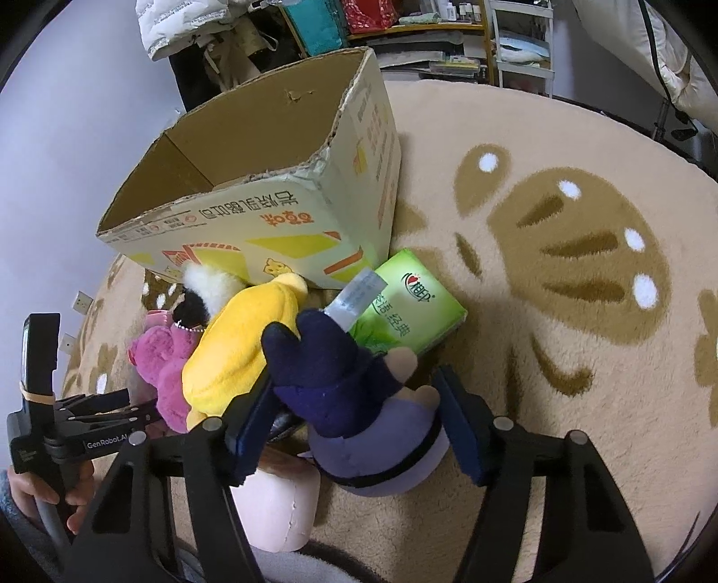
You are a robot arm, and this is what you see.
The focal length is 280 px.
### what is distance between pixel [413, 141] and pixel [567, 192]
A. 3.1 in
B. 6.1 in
B.

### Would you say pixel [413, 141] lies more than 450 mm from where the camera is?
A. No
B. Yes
A.

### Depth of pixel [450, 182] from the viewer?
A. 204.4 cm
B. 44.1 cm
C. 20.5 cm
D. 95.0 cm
C.

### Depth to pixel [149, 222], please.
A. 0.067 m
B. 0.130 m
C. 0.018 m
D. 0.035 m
B.

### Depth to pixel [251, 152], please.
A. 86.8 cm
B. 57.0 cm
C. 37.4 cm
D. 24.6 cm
D.

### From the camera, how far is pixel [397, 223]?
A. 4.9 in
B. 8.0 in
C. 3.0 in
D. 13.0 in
B.

